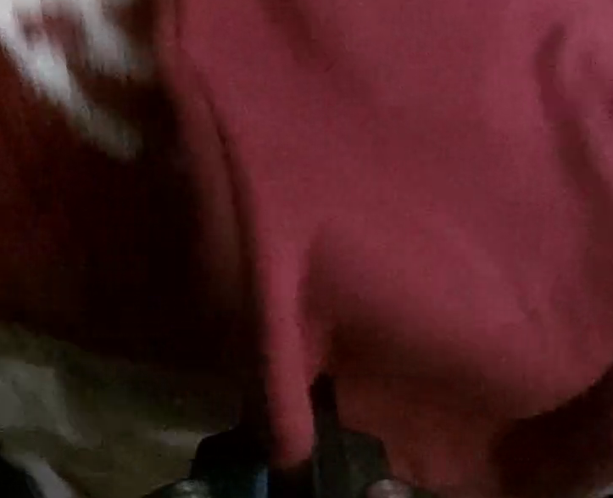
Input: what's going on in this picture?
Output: a dark gripper is pinching a fold of reddish-pink cloth, with a blurry dark and pale background on the left.
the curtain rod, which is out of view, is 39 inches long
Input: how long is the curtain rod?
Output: the curtain rod is 39 inches long.
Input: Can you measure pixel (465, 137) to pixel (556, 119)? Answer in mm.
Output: Estimated: 53 millimetres.
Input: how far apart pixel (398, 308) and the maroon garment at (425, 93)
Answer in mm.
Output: Roughly 69 millimetres.
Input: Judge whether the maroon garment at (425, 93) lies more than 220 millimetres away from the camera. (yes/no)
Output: no
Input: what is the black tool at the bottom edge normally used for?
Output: it's a gripper, used for grabbing and holding things.
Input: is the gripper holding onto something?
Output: yes, it's pinching some fabric
